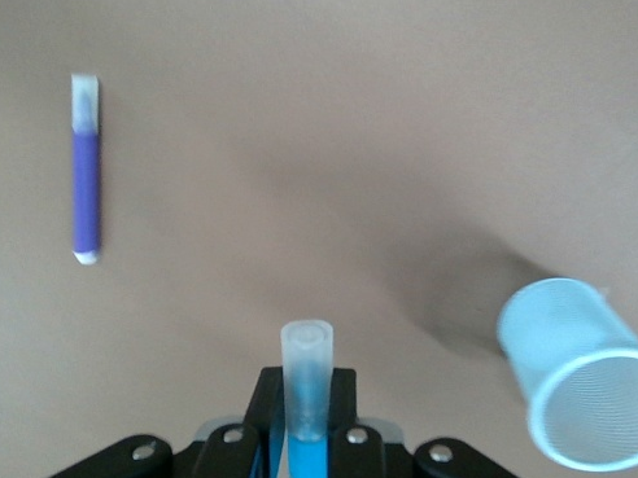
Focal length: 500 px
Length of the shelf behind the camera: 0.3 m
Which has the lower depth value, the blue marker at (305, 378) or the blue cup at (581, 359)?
The blue marker.
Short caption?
Gripper holding a marker near a mesh cup
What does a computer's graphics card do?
It processes and renders images so they can be shown on a display.
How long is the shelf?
The shelf is 0.3 m long.
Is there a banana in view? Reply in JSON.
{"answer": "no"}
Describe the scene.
A black gripper holds a light blue marker with a translucent cap above a plain beige-grey surface. A purple-blue marker lies at the upper left, and a light blue mesh cup lies on its side at the right, with a shadow beside it.
